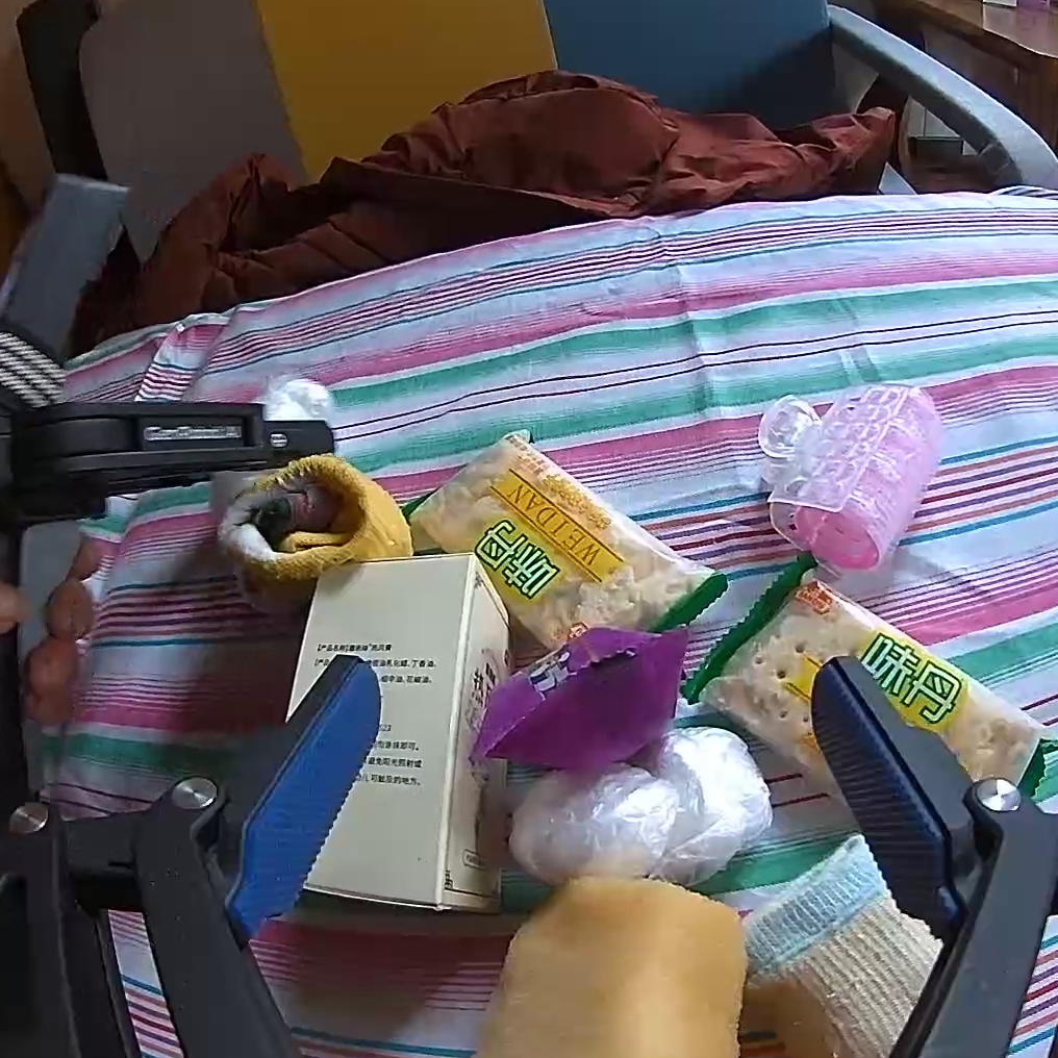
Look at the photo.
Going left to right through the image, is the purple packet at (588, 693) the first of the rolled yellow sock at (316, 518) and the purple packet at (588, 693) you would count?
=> No.
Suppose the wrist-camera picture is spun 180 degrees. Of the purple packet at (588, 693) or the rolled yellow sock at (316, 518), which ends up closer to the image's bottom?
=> The rolled yellow sock.
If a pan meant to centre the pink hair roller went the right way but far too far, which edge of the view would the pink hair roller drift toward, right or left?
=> Left.
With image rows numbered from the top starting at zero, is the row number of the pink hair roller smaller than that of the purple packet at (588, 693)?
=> Yes.
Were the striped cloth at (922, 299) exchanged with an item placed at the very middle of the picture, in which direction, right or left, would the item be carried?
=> Right.
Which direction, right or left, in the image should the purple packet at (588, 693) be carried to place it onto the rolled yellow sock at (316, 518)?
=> Left.
